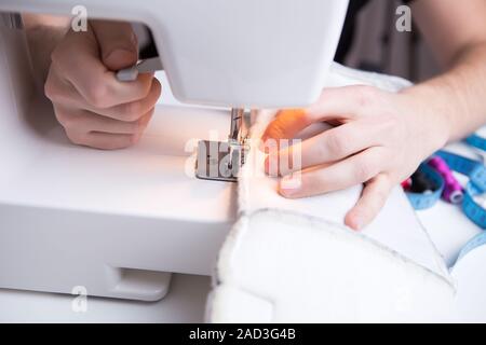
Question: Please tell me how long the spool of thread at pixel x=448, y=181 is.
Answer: 1.8in

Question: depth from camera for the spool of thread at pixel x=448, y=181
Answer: 28.5in

